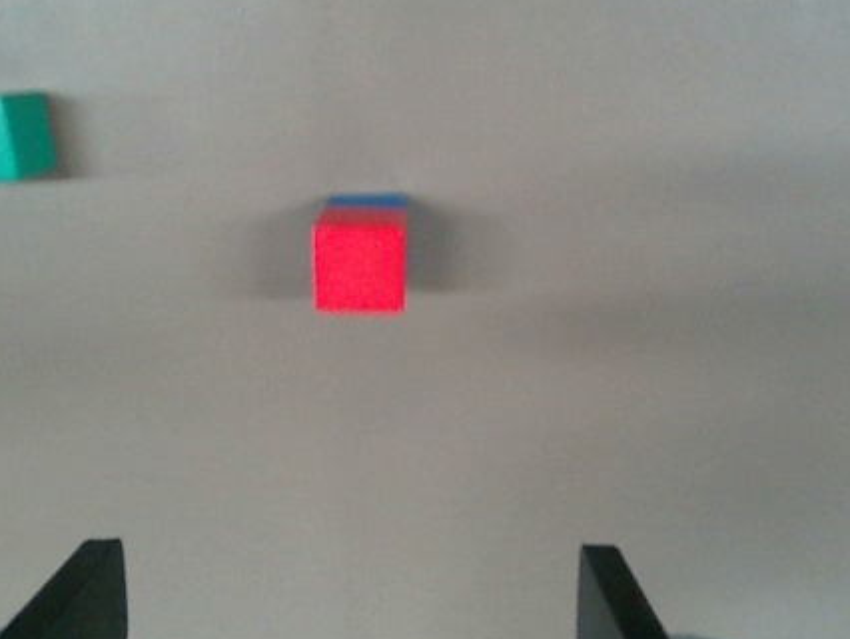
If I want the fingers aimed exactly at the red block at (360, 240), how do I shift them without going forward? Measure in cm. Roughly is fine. Just 1 centimetre left and 5 centimetres up.
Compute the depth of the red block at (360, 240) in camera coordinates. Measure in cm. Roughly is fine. That's 41 centimetres.
